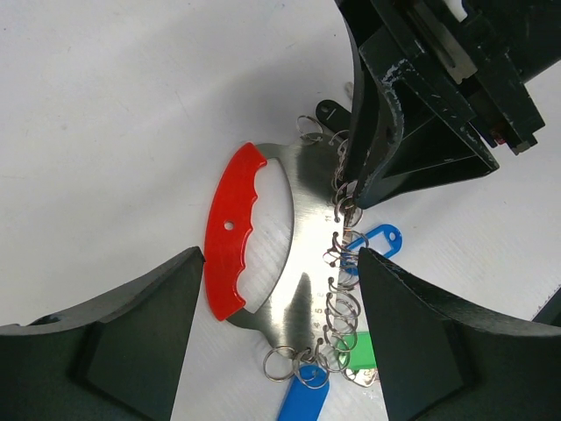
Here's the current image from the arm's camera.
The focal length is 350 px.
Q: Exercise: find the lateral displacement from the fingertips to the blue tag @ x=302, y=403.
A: 14 millimeters right.
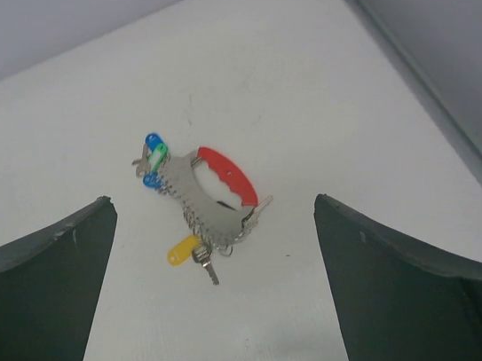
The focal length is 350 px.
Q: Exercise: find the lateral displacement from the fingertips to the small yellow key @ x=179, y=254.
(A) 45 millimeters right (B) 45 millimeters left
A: (B) 45 millimeters left
